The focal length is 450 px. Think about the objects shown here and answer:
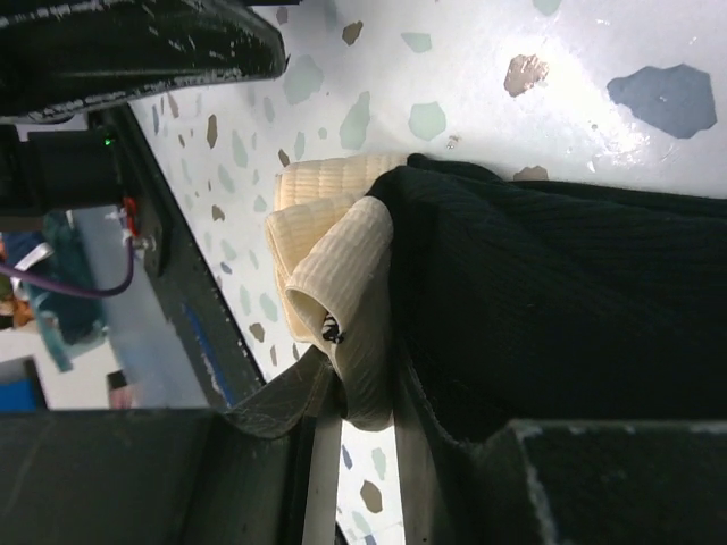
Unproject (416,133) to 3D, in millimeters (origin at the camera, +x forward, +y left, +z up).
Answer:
(129, -13, 42)

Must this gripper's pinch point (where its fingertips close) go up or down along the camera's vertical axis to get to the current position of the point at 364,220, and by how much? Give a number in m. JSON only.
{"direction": "up", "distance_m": 0.032}

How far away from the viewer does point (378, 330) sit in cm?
11.0

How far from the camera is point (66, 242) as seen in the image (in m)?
0.728

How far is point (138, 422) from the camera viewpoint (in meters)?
0.034

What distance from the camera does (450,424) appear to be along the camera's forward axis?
2.78 inches

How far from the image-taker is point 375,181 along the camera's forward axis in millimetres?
117

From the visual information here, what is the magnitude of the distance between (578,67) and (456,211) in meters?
0.038

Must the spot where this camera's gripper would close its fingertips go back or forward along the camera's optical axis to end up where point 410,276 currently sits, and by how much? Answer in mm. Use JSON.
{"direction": "back", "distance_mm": 37}

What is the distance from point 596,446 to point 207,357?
334 mm

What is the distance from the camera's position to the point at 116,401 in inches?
29.76

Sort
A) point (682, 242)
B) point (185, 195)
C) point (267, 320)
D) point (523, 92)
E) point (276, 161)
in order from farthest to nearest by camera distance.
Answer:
point (185, 195) > point (267, 320) > point (276, 161) > point (523, 92) > point (682, 242)

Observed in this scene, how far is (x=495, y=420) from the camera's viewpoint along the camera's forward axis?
0.238ft

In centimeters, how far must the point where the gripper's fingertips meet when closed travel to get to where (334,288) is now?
5.7

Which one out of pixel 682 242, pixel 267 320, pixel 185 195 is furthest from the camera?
pixel 185 195

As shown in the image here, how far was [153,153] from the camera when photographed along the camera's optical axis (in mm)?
335

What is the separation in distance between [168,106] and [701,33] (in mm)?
291

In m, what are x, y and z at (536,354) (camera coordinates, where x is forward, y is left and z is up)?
(0.094, -0.035, -0.016)

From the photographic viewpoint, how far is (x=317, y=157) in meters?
0.170

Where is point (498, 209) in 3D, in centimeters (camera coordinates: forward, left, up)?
(9.9, -2.8, 1.5)

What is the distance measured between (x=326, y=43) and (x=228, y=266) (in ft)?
0.513

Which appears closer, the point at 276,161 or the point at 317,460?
the point at 317,460

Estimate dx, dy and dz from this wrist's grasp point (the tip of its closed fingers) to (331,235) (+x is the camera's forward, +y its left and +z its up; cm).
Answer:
(-4.4, 0.8, 2.8)

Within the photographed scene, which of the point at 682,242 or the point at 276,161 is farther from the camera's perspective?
the point at 276,161

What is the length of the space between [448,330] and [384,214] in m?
0.033

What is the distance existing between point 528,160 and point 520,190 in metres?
0.010
